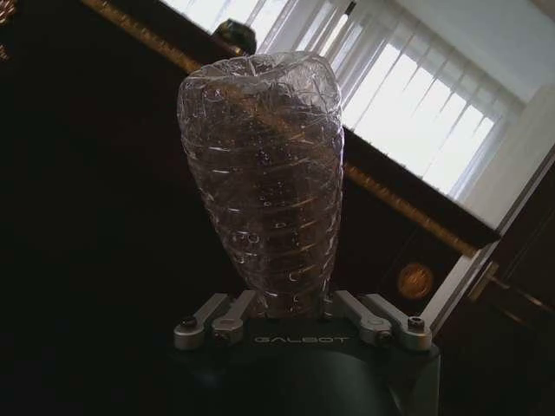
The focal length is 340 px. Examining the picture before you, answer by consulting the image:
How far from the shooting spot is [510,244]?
180.2cm

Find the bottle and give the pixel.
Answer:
[261,172]

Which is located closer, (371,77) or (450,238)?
(450,238)

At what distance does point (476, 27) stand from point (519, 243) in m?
1.379

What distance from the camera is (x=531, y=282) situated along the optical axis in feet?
5.885

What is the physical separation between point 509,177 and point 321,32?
5.436ft

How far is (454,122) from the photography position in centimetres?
276.4

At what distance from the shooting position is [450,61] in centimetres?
269.8

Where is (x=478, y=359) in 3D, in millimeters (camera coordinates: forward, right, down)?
(1833, 1113, 814)

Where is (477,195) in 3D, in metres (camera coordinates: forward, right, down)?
(2.219, 1.338, -0.097)

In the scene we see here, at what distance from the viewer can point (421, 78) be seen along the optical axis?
2698mm

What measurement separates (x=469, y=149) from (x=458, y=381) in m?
1.844

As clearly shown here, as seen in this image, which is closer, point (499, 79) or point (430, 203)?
point (430, 203)

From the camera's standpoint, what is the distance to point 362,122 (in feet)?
8.837

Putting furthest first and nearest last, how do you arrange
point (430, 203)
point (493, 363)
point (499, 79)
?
1. point (499, 79)
2. point (493, 363)
3. point (430, 203)

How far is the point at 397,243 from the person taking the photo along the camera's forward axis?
400 millimetres

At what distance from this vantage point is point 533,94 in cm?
240.3

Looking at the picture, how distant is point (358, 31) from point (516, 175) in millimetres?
1537
